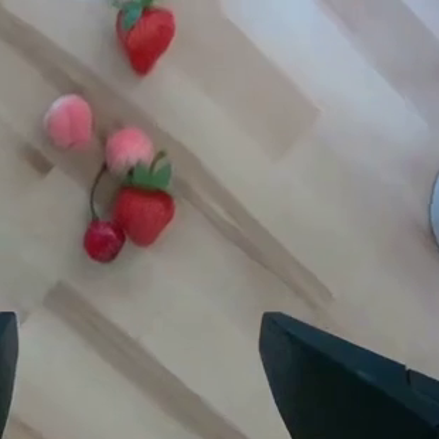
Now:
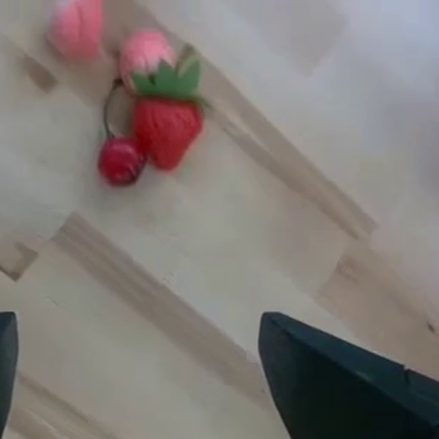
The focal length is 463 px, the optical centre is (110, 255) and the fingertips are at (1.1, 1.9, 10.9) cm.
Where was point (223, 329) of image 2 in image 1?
[189, 386]
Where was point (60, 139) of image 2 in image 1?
[52, 216]
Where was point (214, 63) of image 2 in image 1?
[193, 151]
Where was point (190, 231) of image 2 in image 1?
[164, 298]
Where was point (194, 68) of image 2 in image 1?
[166, 168]
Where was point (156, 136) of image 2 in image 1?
[133, 221]
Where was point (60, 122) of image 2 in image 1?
[53, 201]
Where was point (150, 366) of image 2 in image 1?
[124, 414]
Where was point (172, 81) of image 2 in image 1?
[147, 177]
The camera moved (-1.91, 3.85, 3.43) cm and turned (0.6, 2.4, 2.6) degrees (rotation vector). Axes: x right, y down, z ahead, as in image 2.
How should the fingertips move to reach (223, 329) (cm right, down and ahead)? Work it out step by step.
Same point in image 1: (189, 386)
Lens distortion: small
With the camera's turn undone = (189, 386) rotated by (-0.6, -2.4, -2.6) degrees = (175, 387)
Disparity in y = 387 - 329 = 58 px
Pixels from centre = 387 - 255 = 132 px
Depth = (focal length × move down - pixels from centre × move ahead) / disparity = (463 × 3.85 - 132 × 3.43) / 58 = (1782.55 - 452.76) / 58 = 1329.79 / 58 = 22.9 cm
Right of the camera = (x - centre x) × depth / focal length = (223 - 110) × 22.9 / 463 = 5.6 cm
Down from the camera = (y - centre y) × depth / focal length = (329 - 255) × 22.9 / 463 = 3.7 cm
Offset = (right, down, depth) - fingertips = (5.6, 3.7, 22.9) - (1.1, 1.9, 10.9) = (4.5, 1.8, 12.0) cm
Would closing now pinch that exact spot? no
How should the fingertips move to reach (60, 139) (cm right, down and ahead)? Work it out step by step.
Same point in image 1: (52, 216)
Lens distortion: small
With the camera's turn undone = (52, 216) rotated by (-0.6, -2.4, -2.6) degrees = (31, 224)
Disparity in y = 224 - 139 = 85 px
Pixels from centre = 224 - 255 = -31 px
Depth = (focal length × move down - pixels from centre × move ahead) / disparity = (463 × 3.85 - (-31) × 3.43) / 85 = (1782.55 - (-106.33)) / 85 = 1888.88 / 85 = 22.2 cm
Right of the camera = (x - centre x) × depth / focal length = (60 - 110) × 22.2 / 463 = -2.4 cm
Down from the camera = (y - centre y) × depth / focal length = (139 - 255) × 22.2 / 463 = -5.6 cm
Offset = (right, down, depth) - fingertips = (-2.4, -5.6, 22.2) - (1.1, 1.9, 10.9) = (-3.5, -7.5, 11.3) cm
Would closing now pinch that exact spot? no
